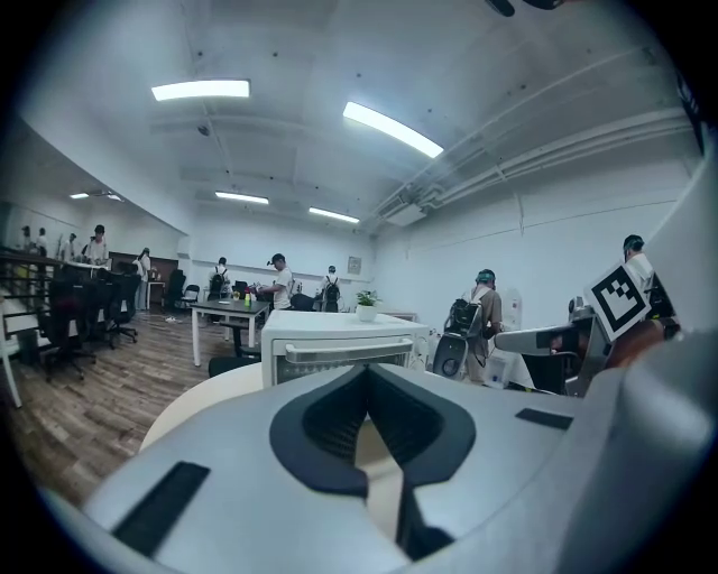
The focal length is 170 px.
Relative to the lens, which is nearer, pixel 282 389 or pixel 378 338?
pixel 282 389

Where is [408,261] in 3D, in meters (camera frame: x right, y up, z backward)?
(1.144, 0.503, -3.910)

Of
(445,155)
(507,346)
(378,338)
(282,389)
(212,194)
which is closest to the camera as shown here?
(282,389)

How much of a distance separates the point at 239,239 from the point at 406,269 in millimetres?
4297

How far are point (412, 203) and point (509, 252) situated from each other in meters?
1.924

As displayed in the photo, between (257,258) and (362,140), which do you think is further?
(257,258)

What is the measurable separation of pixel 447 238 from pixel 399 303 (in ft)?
5.932

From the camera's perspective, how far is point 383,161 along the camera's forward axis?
2.554 meters

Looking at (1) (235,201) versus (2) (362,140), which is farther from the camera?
(1) (235,201)

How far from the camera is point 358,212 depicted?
4231 millimetres

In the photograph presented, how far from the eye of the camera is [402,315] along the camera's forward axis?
11.115 feet

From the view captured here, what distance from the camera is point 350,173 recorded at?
2.948 m

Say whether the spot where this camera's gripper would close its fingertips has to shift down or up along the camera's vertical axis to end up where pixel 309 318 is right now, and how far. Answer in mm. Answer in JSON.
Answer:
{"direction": "down", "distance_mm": 40}

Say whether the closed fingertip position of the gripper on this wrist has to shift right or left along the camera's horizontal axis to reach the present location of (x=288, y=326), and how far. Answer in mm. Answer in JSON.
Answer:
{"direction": "left", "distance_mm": 150}

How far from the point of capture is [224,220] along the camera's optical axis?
3.559 metres

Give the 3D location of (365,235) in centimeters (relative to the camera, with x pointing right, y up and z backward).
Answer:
(14.3, 149.0, -524.3)

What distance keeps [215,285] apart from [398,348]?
4.156 meters

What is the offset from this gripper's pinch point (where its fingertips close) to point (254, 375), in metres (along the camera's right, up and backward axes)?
(-0.415, -0.300, -0.428)

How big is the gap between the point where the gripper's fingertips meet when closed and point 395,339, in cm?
31.5

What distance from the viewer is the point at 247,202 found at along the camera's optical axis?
12.008 ft

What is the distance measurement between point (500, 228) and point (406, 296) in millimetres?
2319

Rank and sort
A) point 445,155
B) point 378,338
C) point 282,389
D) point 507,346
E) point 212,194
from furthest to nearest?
point 212,194, point 445,155, point 378,338, point 507,346, point 282,389

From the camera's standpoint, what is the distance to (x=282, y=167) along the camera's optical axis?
2.796 metres

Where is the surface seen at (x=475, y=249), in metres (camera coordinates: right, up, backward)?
(1.854, 0.544, -2.416)

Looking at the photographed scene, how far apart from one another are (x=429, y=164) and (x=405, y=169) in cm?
68.4

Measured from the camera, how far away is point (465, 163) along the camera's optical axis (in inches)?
79.80

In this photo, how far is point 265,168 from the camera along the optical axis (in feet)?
9.081
